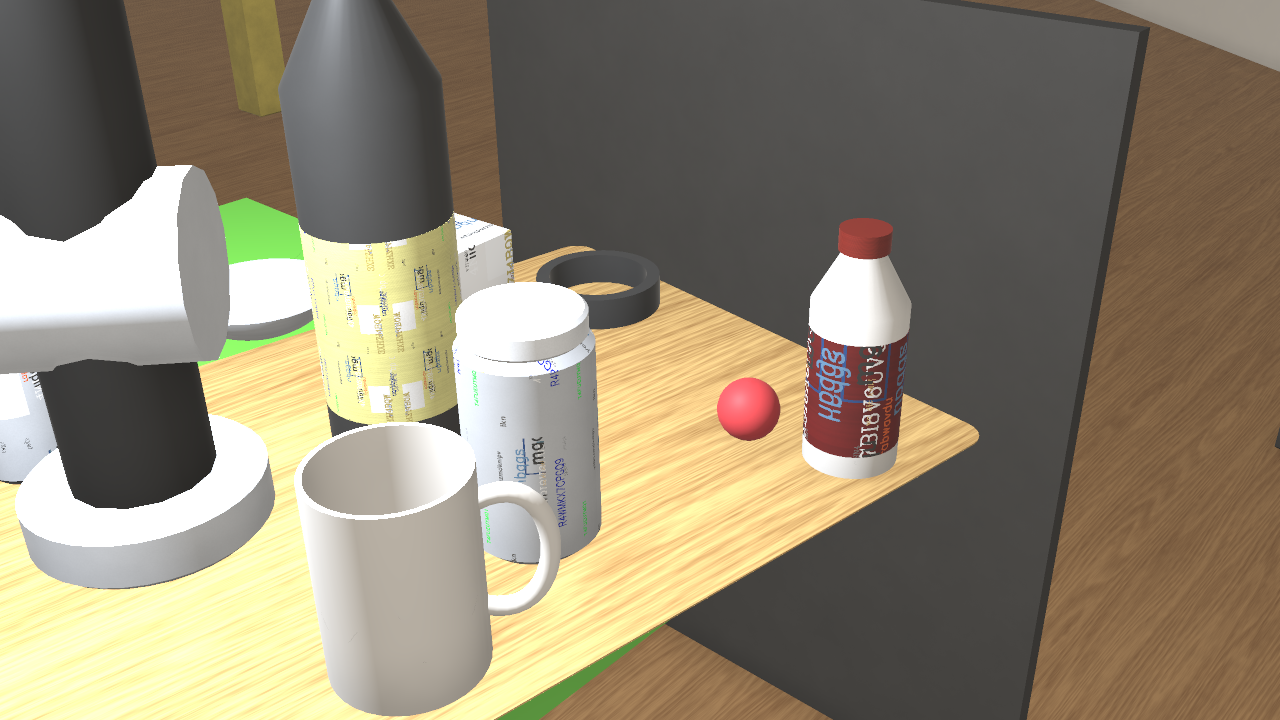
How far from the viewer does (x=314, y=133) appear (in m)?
0.643

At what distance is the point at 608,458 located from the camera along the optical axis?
760mm

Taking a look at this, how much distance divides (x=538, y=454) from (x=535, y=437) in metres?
0.010

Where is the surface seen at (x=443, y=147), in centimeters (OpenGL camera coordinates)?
(-10.9, 11.8, -68.0)

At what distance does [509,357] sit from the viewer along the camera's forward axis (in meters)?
0.604

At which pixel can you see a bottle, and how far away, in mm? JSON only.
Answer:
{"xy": [856, 357], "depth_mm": 698}

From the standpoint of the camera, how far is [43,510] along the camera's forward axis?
0.658 m

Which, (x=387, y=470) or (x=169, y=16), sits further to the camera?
(x=169, y=16)

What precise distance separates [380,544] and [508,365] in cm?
12.3

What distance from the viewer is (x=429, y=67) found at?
662 mm

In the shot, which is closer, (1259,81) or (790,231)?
(790,231)

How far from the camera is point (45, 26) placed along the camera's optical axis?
0.546 metres

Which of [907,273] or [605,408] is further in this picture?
[907,273]

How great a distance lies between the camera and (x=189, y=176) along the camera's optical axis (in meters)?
0.620

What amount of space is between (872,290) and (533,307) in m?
0.194

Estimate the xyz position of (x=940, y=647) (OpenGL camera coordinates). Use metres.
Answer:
(0.305, -0.292, -1.242)

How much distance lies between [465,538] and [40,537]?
256 millimetres

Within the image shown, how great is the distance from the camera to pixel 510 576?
65.8cm
